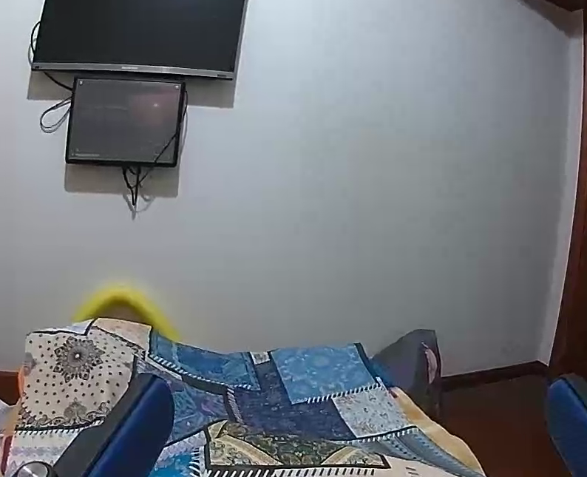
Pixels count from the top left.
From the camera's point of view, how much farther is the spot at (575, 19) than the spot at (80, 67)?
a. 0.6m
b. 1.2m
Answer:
a. 0.6m
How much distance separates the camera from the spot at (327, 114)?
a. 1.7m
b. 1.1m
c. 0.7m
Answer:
a. 1.7m
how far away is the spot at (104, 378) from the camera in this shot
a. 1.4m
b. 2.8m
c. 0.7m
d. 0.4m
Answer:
c. 0.7m
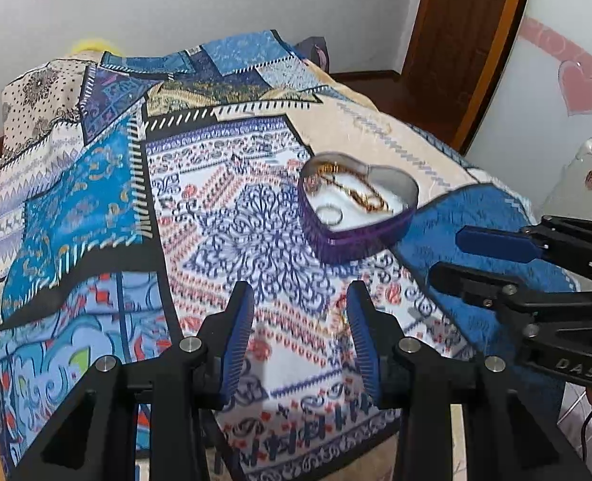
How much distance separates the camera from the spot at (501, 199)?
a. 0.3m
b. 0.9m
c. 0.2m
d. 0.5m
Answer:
a. 0.3m
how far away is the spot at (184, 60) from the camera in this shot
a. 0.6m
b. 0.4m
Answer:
a. 0.6m
